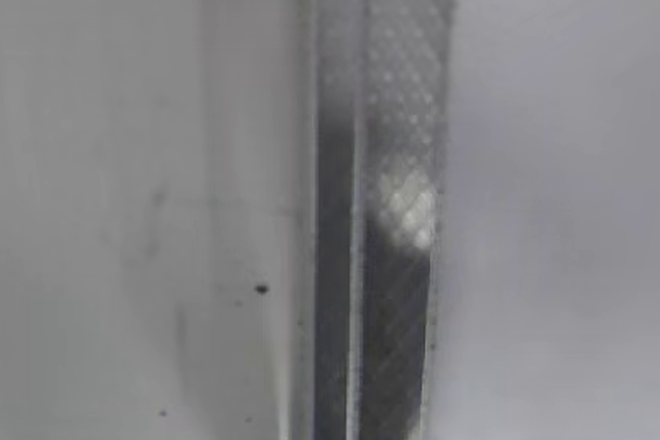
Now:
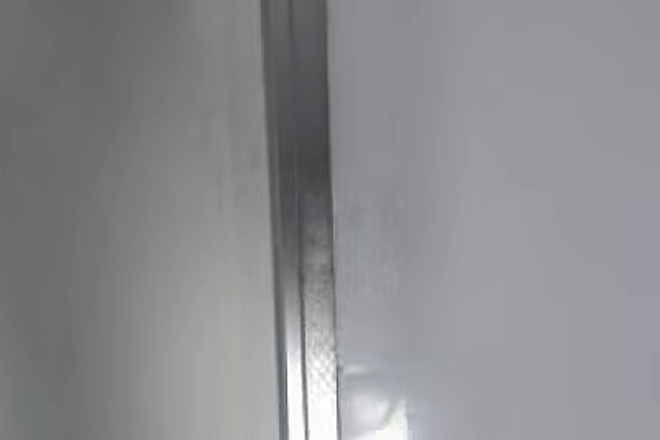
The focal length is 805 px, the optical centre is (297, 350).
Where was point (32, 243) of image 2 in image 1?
out of view
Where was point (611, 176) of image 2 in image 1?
out of view
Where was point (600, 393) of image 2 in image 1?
out of view
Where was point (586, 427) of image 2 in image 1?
out of view
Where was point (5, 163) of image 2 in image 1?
out of view
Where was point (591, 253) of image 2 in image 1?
out of view
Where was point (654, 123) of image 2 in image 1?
out of view
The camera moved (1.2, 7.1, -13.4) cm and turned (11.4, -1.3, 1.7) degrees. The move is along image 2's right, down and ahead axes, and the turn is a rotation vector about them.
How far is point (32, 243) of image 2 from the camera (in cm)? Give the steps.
In image 1: out of view, so can't triangulate
Estimated depth ≈ 25.1 cm
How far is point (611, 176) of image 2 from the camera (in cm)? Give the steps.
In image 1: out of view, so can't triangulate
Estimated depth ≈ 25.3 cm
